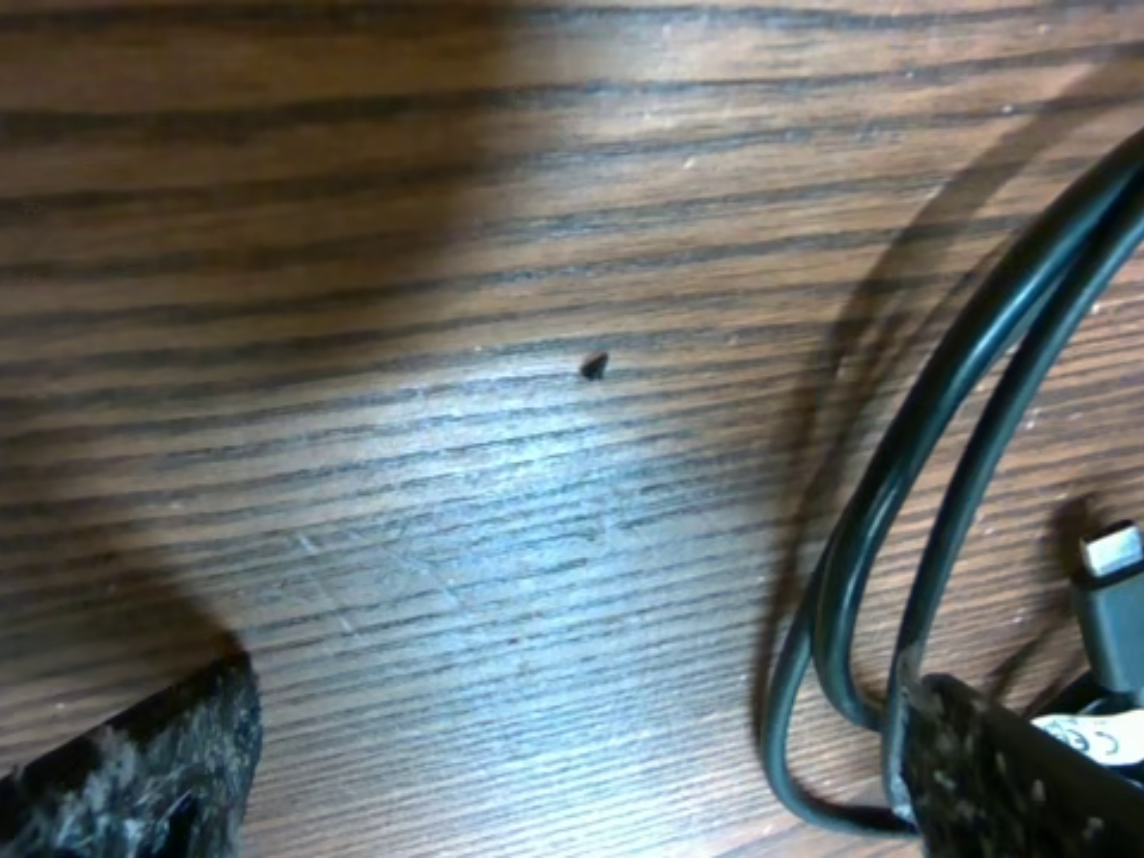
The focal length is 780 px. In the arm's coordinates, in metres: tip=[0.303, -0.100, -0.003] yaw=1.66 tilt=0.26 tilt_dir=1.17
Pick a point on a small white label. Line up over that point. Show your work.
Small white label: pixel (1114, 740)
Spot straight below the gripper: (562, 633)
Error right in the picture ≈ 0.097 m
Error up in the picture ≈ -0.039 m
Picture right, in the arm's axes = (cos(yaw), sin(yaw)) = (cos(1.66), sin(1.66)) = (-0.089, 0.996)
Picture up, in the arm's axes = (-sin(yaw), cos(yaw)) = (-0.996, -0.089)
Move = error right · picture right + error up · picture up = 0.097 · (-0.089, 0.996) + (-0.039) · (-0.996, -0.089) = (0.030, 0.100) m
Target = tip + move = (0.303, -0.100) + (0.030, 0.100) = (0.333, 0.000) m
Length of the move = √(0.030² + 0.100²) = 0.104 m
Already lined up (within 0.02 m)? 0.104 ≥ 0.02, so no
